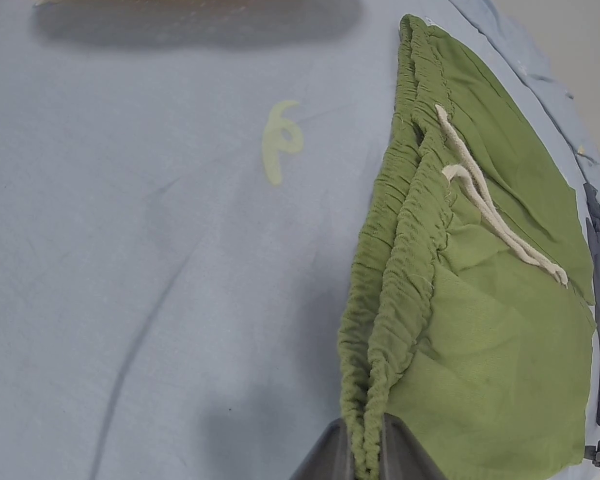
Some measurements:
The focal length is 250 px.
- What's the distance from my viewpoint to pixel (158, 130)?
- About 10.6 centimetres.
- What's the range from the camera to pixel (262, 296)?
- About 9.9 centimetres.
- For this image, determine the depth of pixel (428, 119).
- About 14.4 centimetres.
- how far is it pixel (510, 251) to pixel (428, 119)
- About 11.4 centimetres.
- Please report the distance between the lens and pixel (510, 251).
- About 14.6 centimetres.
